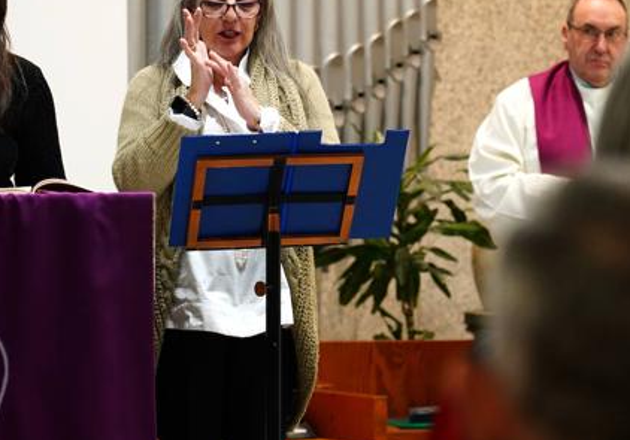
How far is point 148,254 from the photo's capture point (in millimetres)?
4634

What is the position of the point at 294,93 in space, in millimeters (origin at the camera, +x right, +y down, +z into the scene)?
(-46, -291, 6051)

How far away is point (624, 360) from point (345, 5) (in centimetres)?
794

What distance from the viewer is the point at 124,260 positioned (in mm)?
4621

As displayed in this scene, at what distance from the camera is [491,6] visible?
9.66 metres

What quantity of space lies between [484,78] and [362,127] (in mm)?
720

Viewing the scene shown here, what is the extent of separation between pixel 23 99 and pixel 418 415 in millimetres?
2898

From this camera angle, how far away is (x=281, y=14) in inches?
350

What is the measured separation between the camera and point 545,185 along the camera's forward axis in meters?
7.12

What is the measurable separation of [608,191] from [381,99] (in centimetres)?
797

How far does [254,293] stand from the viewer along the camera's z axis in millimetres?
5689

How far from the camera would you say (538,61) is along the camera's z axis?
9.74 m

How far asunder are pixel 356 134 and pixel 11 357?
4.67 m

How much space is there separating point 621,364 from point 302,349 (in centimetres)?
460

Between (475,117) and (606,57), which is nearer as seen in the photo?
(606,57)

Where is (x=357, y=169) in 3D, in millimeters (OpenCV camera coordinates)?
(87, -103, 5382)

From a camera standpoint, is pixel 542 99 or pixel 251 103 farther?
pixel 542 99

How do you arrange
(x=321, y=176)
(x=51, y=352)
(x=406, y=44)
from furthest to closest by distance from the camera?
(x=406, y=44)
(x=321, y=176)
(x=51, y=352)

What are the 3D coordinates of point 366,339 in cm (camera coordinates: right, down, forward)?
(18, 42, 934)

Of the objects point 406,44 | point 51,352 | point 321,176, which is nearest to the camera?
point 51,352

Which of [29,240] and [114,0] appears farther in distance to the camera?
[114,0]

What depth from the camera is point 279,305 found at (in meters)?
5.45

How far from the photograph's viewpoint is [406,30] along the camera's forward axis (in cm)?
931
